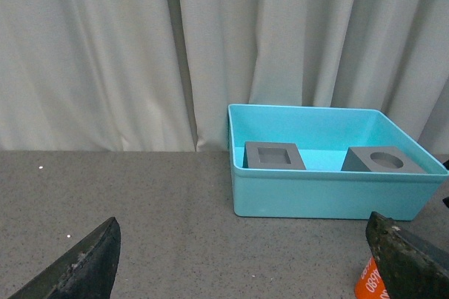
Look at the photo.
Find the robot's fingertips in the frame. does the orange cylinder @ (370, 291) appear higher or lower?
lower

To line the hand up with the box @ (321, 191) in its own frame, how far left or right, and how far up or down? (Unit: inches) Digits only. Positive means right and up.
[6.1, -7.1]

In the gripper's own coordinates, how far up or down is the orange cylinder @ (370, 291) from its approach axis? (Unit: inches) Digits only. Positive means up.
-9.0

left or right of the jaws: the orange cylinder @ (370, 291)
right

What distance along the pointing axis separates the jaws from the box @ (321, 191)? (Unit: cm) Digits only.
28.7

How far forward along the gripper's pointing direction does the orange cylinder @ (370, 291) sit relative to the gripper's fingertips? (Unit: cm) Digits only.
14.7

